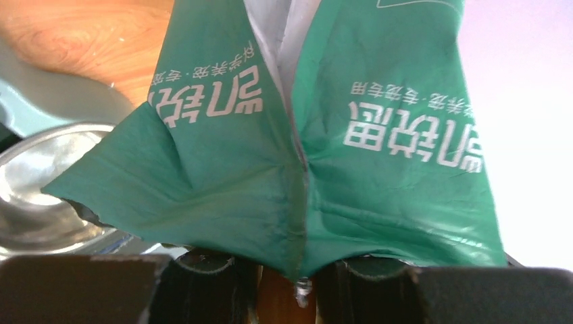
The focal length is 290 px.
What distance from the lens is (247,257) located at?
0.072 metres

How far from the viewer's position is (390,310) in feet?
0.137

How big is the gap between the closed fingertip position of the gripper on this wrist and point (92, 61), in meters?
0.210

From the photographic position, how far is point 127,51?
0.831 feet

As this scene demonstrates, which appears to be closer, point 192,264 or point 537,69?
point 192,264

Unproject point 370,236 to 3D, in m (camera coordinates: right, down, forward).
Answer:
(0.024, 0.022, 0.091)

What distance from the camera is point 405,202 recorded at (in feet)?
0.302

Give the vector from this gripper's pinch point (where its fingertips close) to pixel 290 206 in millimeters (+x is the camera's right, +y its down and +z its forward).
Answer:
(1, -4, -58)

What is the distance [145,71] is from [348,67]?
0.240 meters

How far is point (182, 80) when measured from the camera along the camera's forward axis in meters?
0.110

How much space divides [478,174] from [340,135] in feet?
0.156

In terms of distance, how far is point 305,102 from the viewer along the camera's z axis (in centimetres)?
10.5

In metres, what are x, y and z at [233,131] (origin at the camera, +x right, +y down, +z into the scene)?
(-0.020, -0.012, 0.102)

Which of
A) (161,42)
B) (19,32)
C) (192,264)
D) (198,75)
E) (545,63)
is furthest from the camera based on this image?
(545,63)

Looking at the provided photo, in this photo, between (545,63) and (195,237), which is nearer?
(195,237)

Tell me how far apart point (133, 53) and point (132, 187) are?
8.33 inches

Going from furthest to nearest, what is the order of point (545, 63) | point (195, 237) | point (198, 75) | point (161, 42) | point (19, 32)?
point (545, 63), point (161, 42), point (19, 32), point (198, 75), point (195, 237)

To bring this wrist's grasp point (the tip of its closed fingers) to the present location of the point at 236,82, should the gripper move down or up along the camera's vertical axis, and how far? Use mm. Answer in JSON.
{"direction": "up", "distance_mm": 48}

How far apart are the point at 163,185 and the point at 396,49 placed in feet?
0.316

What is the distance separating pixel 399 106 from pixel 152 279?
9.4cm

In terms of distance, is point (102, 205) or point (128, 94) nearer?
point (102, 205)

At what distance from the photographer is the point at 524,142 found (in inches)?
23.07

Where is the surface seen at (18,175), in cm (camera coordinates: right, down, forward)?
(-21.8, 0.8, 23.0)

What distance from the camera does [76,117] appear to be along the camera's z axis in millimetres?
205

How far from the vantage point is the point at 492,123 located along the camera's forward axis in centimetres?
61.0

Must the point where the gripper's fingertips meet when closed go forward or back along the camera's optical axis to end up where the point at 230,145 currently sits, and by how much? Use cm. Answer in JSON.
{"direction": "back", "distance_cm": 4.8}

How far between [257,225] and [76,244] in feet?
0.876
